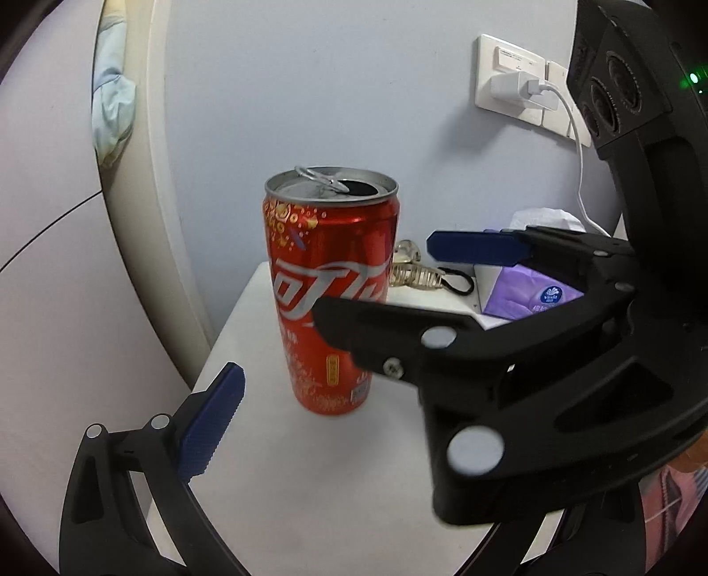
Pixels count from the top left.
Question: Give the pixel coordinates of the opened red Coca-Cola can.
Answer: 332,251

Question: Identify the one closer to the camera: the surface at 307,499 or the surface at 175,337. Reply in plain English.
Answer: The surface at 307,499 is closest.

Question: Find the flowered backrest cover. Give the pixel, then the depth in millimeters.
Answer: I don't see any flowered backrest cover in this image.

